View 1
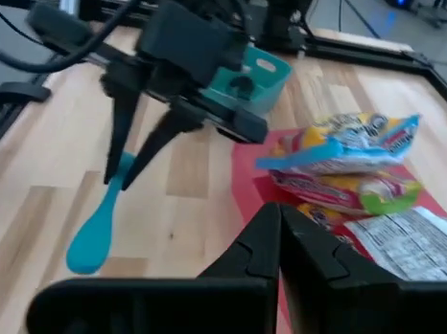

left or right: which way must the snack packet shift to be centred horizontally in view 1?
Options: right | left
left
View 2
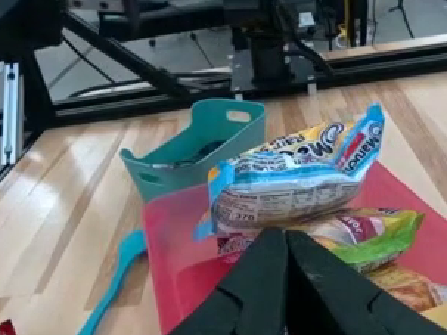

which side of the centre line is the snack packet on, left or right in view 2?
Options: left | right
right
